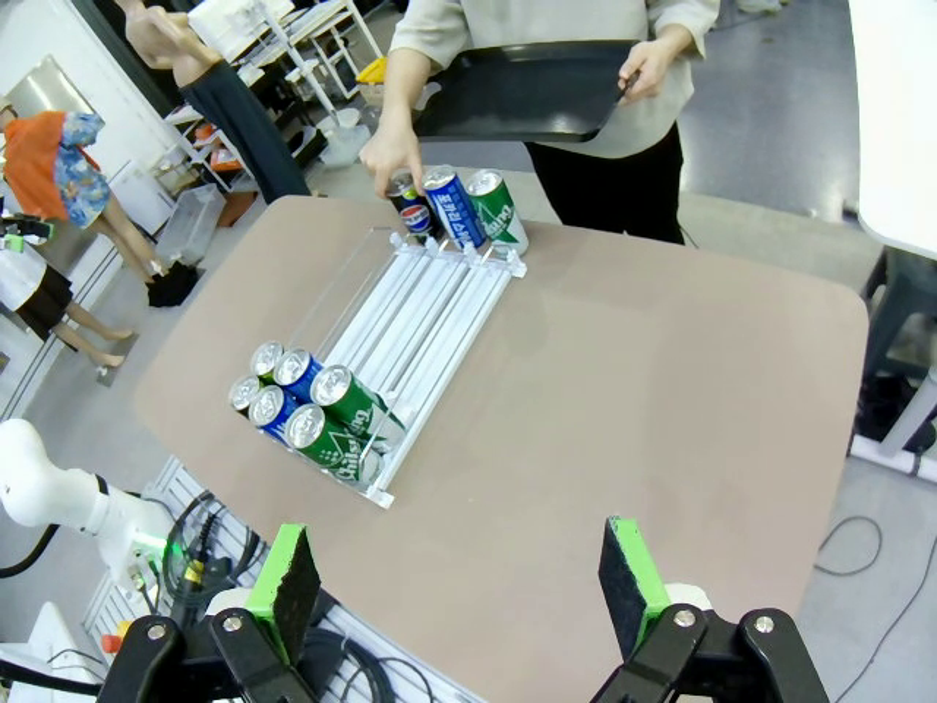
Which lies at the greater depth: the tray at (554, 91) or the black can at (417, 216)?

The black can

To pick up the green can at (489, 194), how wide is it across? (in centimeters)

4.8 centimeters

